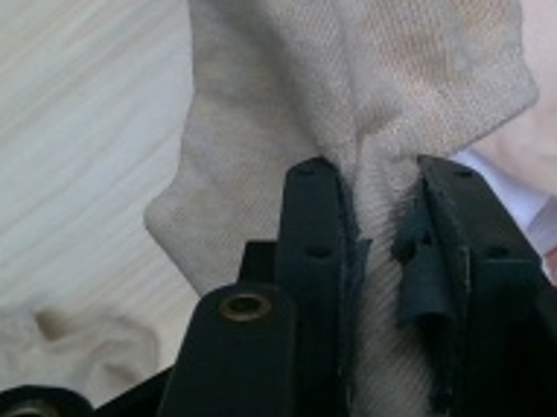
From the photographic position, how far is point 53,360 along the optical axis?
0.993 feet

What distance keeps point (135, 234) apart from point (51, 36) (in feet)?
0.354

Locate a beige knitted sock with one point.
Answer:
(348, 48)

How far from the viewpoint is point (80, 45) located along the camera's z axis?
31.5cm

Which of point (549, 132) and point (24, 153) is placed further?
point (24, 153)

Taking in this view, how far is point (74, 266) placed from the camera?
1.003 ft

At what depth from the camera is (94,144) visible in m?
0.310

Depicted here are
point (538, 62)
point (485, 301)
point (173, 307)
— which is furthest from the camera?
point (173, 307)

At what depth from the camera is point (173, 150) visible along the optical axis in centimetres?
30.6

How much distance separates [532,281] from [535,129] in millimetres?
221

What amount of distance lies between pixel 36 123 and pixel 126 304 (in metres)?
0.098

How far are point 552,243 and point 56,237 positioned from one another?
227 mm

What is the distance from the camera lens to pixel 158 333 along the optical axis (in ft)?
0.984

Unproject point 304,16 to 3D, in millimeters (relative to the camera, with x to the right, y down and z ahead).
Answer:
(4, -29, 93)

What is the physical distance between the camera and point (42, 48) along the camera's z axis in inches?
12.46

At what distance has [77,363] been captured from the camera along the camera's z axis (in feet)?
0.990

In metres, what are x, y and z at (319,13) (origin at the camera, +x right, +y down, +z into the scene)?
(0.006, -0.029, 0.093)
